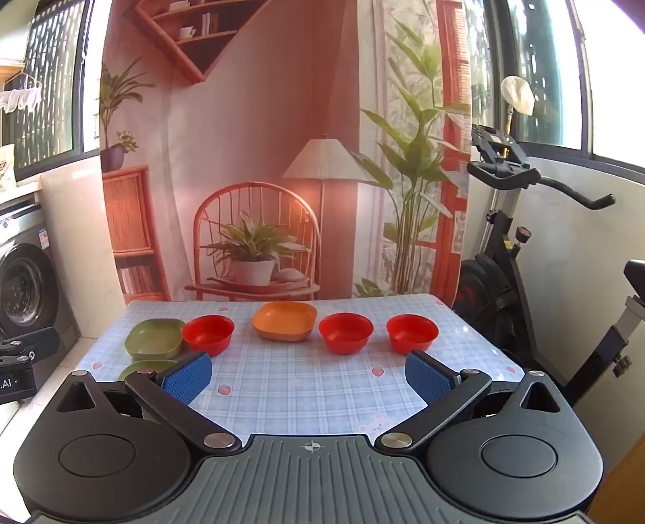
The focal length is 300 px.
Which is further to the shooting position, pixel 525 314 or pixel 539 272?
pixel 539 272

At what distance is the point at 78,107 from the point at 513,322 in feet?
7.033

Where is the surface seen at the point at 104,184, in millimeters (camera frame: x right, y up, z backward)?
(-696, 332, -817)

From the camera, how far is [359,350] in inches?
25.08

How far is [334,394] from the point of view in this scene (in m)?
0.519

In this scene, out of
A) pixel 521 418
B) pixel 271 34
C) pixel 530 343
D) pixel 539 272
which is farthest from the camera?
pixel 539 272

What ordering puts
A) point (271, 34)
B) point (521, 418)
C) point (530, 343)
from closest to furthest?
point (521, 418) < point (271, 34) < point (530, 343)

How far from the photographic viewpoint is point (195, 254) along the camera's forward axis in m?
0.954

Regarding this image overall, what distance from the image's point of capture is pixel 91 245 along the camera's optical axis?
1.221 m

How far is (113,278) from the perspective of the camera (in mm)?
1298

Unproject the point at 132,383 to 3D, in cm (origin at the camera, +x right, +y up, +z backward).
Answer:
(-5.4, -3.1, -7.7)

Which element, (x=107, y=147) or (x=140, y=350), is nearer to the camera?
(x=140, y=350)

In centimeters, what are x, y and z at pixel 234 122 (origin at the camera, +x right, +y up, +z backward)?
(-21.4, 46.3, -77.6)

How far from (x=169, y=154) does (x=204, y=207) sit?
211 mm

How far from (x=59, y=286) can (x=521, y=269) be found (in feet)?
7.571

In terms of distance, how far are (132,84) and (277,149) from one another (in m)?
0.549

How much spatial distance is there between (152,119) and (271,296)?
2.334 feet

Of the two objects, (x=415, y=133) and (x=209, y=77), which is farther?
(x=415, y=133)

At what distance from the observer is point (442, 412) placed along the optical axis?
6.5 cm

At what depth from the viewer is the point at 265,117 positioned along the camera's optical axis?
77.4 centimetres

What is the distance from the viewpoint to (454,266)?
0.977 m

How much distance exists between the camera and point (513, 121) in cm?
107.3

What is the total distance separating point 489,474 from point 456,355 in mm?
646
